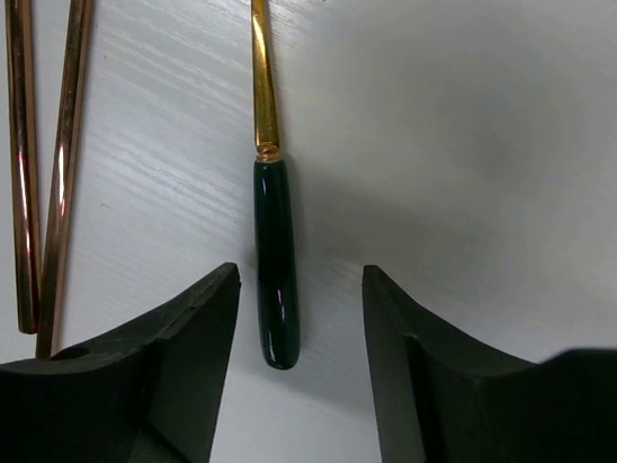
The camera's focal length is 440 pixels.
- Not the pixel distance, the real one: how far is the spot at x=421, y=447 from the spot at x=182, y=215 (centimetres)?
- They're about 11.1 cm apart.
- Is the spot at x=557, y=64 or the spot at x=421, y=447 the nearer one?
- The spot at x=421, y=447 is nearer the lens.
- checking depth order, the spot at x=377, y=322 or the spot at x=182, y=215 nearer the camera?
- The spot at x=377, y=322, I think.
- How far back from the lens is the spot at x=458, y=11 (centimetres)?
- 11.9 cm, roughly.
- Determine the distance from the spot at x=458, y=11 to the spot at x=26, y=5. [centimetres]
- roughly 12.5 cm
- Depth to the spot at x=441, y=246, please. [centimetres]
- Maybe 14.9 cm.
